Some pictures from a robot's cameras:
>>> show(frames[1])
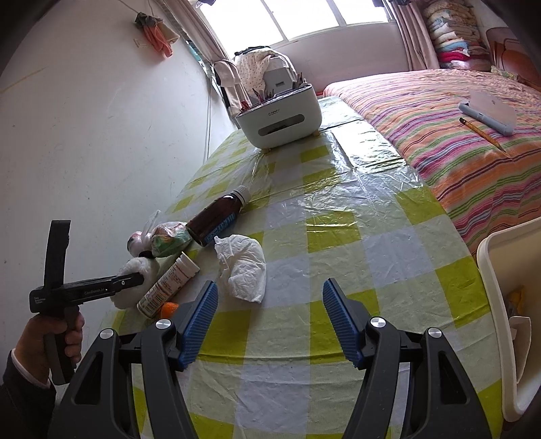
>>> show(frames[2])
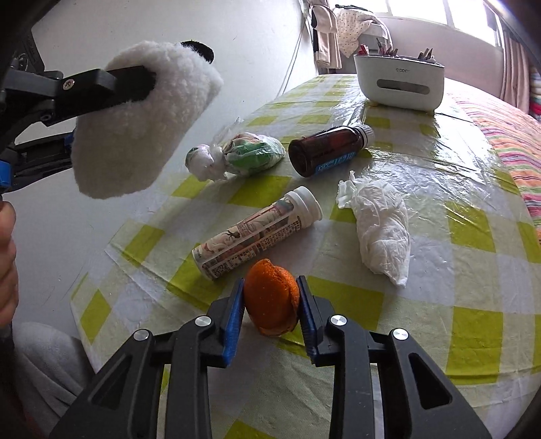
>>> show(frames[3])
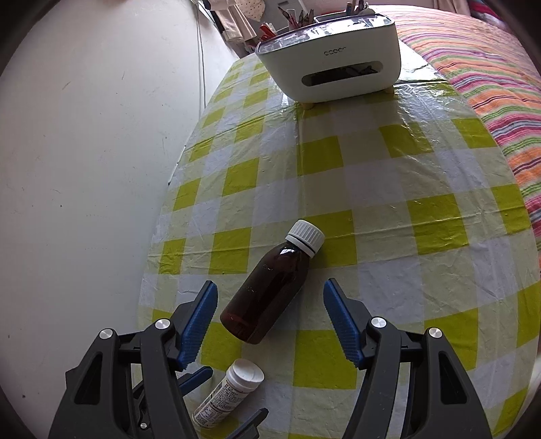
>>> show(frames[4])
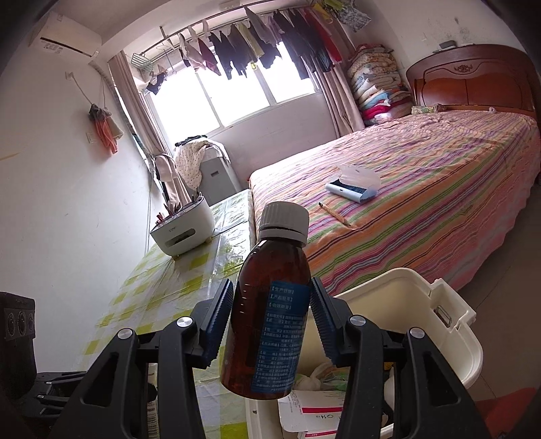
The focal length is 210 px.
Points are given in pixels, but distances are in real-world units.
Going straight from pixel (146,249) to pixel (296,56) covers 103.2 inches.
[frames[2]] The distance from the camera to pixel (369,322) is 4.4 inches.
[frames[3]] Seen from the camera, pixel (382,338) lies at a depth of 2.5 inches.
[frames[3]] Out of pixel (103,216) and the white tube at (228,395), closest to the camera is the white tube at (228,395).
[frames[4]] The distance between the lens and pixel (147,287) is 20.5 inches.
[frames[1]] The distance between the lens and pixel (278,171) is 15.6 inches.
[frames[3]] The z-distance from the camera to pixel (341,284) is 6.6 inches.
